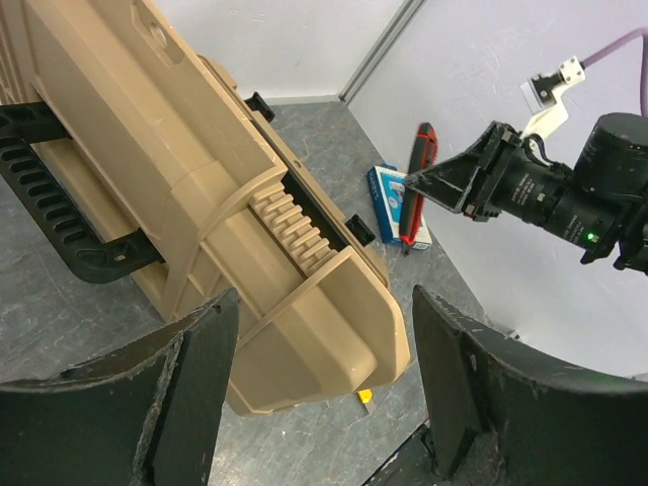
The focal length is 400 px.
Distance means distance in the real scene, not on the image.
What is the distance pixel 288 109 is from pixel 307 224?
76.1 centimetres

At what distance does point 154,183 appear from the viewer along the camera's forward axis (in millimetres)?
223

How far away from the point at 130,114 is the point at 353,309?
159 mm

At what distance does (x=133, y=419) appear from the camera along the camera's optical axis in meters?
0.068

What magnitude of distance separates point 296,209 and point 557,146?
0.727 metres

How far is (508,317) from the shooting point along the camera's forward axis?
3.026 feet

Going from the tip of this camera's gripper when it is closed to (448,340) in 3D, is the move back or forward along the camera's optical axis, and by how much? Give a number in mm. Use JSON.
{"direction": "back", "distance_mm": 46}

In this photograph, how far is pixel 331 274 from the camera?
202 millimetres

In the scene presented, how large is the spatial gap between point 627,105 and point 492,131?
1.466 feet

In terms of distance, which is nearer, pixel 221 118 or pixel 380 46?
pixel 221 118

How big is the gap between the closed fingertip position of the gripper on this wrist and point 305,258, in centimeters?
5.4

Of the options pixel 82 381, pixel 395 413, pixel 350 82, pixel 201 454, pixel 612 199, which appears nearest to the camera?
pixel 82 381

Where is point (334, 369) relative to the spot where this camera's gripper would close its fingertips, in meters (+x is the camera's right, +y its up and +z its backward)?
(0.004, -0.043, -0.050)

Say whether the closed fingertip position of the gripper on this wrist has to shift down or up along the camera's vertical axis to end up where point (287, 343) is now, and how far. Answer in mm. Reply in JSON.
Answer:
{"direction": "down", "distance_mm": 32}

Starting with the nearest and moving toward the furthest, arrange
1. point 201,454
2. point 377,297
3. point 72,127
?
point 201,454 < point 377,297 < point 72,127

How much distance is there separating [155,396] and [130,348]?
0.69 inches

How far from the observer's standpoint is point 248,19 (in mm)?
683

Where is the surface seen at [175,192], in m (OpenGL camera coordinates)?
(-0.081, 0.027, -0.208)

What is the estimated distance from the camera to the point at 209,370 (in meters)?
0.111

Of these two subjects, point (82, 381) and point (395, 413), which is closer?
point (82, 381)

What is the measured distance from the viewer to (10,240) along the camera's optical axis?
49.6cm

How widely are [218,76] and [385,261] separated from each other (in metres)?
0.466

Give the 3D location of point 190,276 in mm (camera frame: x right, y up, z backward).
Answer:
(-86, -20, -244)

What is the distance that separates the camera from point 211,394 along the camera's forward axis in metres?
0.113

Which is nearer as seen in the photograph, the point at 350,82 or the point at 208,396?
the point at 208,396

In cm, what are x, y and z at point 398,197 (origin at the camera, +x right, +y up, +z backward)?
(15.5, 10.5, -90.4)

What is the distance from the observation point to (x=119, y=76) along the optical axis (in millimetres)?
215
